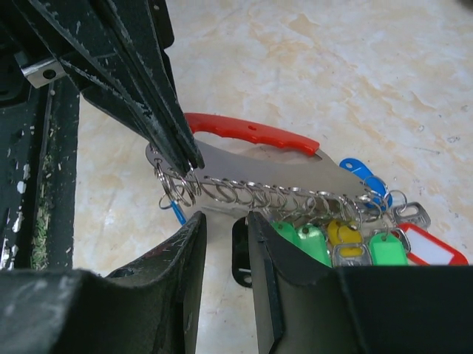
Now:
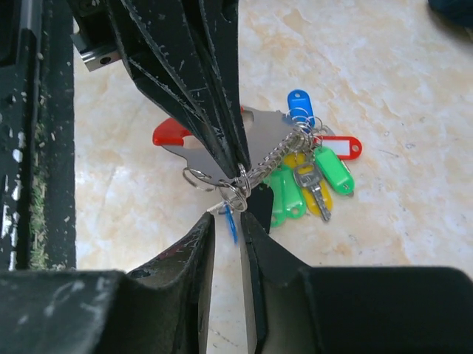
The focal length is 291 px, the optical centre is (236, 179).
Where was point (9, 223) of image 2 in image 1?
[7, 256]
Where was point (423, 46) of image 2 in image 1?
[454, 29]
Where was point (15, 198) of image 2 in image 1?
[15, 231]
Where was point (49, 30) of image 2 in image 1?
hidden
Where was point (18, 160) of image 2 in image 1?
[22, 191]
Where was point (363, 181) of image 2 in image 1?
[399, 185]
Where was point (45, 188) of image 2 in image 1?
[49, 219]
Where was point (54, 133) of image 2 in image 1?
[60, 164]
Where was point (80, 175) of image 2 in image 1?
[80, 203]
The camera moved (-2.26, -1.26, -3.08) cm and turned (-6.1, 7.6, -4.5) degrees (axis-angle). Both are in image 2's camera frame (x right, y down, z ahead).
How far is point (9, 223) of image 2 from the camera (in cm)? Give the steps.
In image 1: (7, 256)
Lens distortion: small
Corrected for the turn = (7, 256) rotated by (6.1, -7.6, 4.5) degrees = (-62, 210)
Disparity in x = -62 - 9 = -71 px
Pixels from centre = -62 - 236 = -298 px
Depth = (focal length * move right - pixels from centre * move ahead) / disparity = (291 * (-2.26) - (-298) * (-3.08)) / (-71) = (-657.66 - 917.84) / (-71) = -1575.5 / (-71) = 22.2 cm
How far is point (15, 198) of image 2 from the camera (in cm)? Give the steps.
In image 1: (15, 231)
Lens distortion: small
Corrected for the turn = (15, 231) rotated by (6.1, -7.6, 4.5) degrees = (-53, 183)
Disparity in x = -53 - 15 = -68 px
Pixels from centre = -53 - 236 = -289 px
Depth = (focal length * move right - pixels from centre * move ahead) / disparity = (291 * (-2.26) - (-289) * (-3.08)) / (-68) = (-657.66 - 890.12) / (-68) = -1547.78 / (-68) = 22.8 cm
